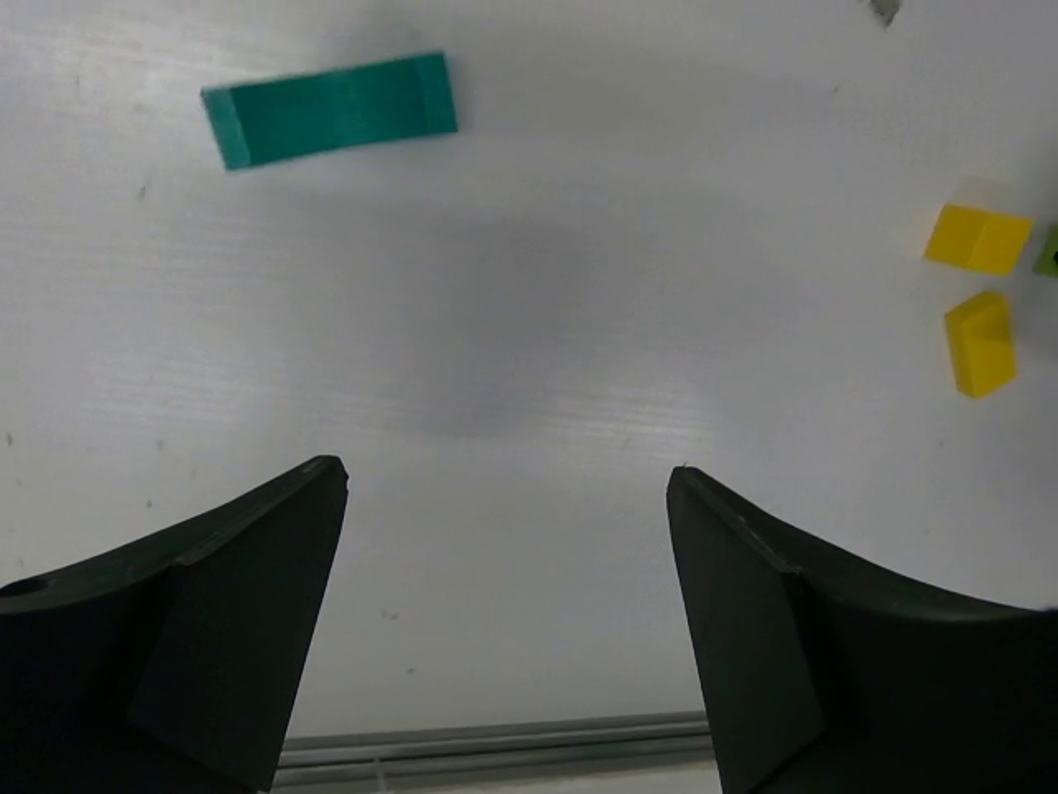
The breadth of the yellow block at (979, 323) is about 1 in.
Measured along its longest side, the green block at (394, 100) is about 3 in.
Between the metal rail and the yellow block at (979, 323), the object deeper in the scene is the metal rail.
